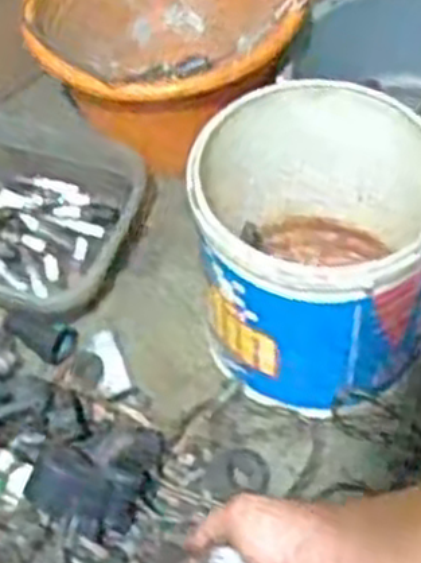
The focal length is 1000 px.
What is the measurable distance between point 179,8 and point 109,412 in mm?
429

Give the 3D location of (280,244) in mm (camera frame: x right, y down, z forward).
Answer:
(63, -34, 903)

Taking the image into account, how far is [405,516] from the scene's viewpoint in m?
0.523

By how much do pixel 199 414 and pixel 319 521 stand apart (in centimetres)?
24.6

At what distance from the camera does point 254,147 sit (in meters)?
0.783

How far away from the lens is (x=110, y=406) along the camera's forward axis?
2.589 ft

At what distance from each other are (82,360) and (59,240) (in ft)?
0.405

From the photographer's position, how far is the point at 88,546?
0.736m

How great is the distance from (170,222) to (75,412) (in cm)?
20.2

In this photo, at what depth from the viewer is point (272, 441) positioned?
78.7cm

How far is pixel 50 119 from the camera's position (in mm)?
903

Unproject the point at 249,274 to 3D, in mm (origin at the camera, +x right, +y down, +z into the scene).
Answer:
(26, -6, 676)

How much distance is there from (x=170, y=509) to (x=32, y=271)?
0.240 metres

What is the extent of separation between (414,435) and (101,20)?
0.473 m

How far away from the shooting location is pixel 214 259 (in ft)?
2.289

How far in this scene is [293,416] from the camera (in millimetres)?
793

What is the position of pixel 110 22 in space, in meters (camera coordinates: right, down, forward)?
(-0.097, -0.250, 0.942)

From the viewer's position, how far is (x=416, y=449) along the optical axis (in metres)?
0.768
